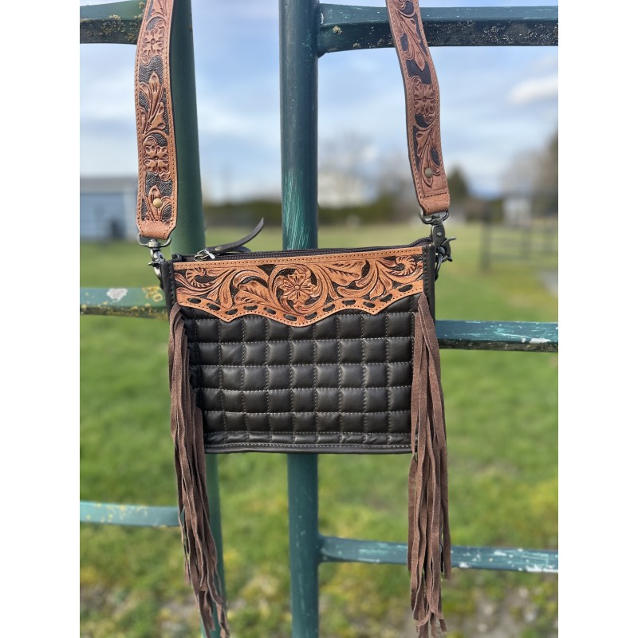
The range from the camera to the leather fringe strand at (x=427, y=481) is 30.2 inches.
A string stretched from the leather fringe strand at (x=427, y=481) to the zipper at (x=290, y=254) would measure 9.7 inches.
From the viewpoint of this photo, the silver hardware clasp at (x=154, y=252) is 30.7 inches away.
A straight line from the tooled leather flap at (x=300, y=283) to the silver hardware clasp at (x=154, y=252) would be 5.5 inches long.
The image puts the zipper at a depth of 30.1 inches.
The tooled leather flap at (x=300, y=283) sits 30.4 inches from the camera.
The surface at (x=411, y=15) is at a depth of 29.5 inches.
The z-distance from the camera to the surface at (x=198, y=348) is 31.5 inches.
